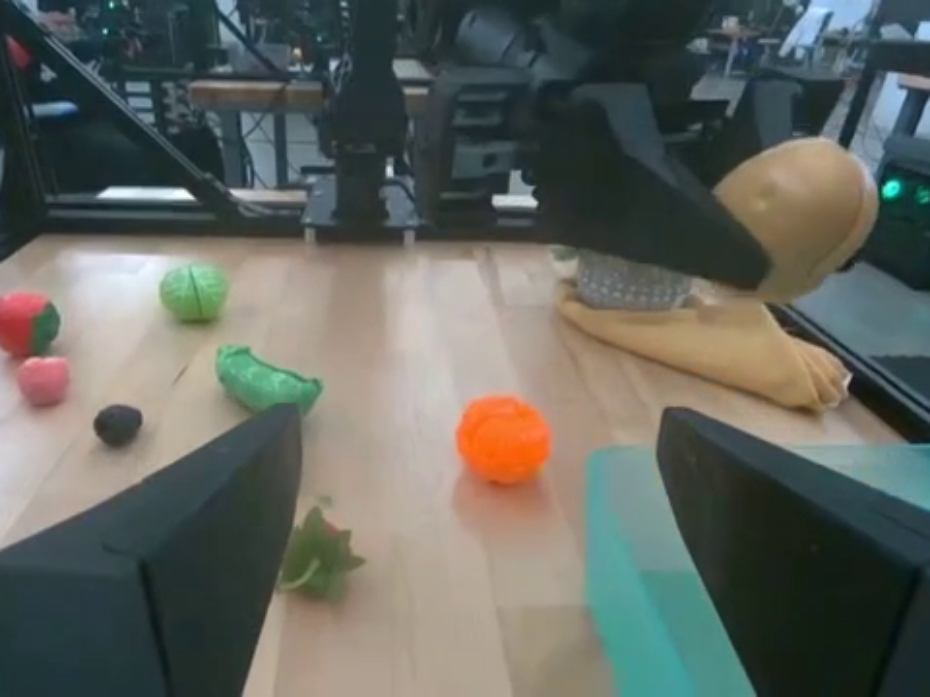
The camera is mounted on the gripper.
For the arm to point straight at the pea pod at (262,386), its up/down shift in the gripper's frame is 10.6 cm down.
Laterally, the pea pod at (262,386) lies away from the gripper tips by 10.7 cm to the left.
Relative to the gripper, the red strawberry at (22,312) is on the left.
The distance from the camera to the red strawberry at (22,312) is 43.7 cm.
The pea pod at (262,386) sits 38.9 cm from the camera.
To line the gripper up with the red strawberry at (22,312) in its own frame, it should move 28.9 cm to the left and 7.8 cm down.
